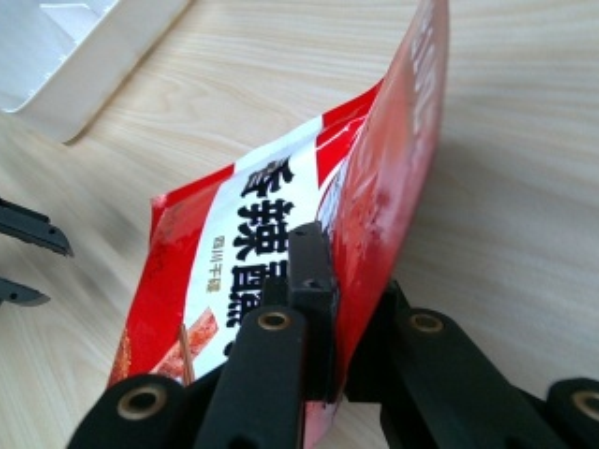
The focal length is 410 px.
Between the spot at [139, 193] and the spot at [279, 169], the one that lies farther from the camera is the spot at [139, 193].
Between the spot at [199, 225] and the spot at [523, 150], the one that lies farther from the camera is the spot at [199, 225].
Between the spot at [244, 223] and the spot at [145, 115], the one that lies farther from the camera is the spot at [145, 115].
